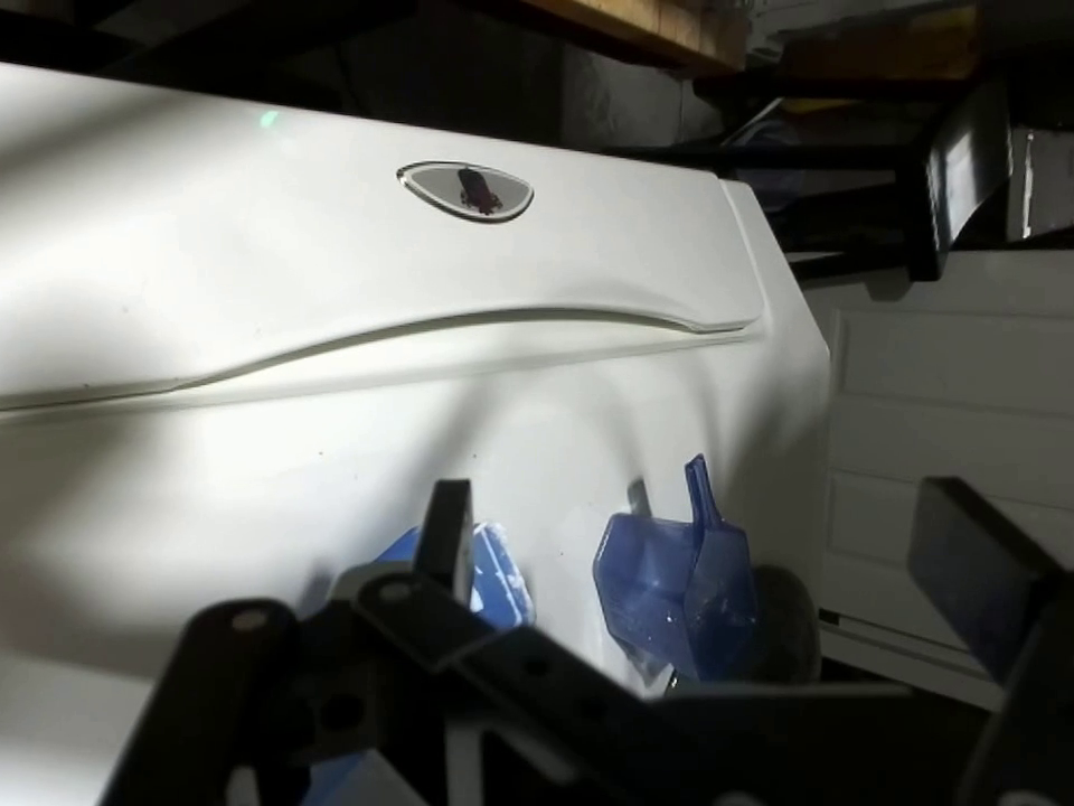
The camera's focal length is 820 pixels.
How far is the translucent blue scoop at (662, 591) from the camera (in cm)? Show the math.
Actual span ≈ 9.0 cm
Endpoints: (606, 621), (747, 546)
Apparent span = √((747 - 606)² + (621 - 546)²) = 160 px
Depth = focal length × actual span / apparent span = 820 × 9.0 / 160 = 46.1 cm
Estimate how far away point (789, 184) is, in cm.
186.6
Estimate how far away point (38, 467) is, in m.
0.26
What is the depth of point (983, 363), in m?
1.54
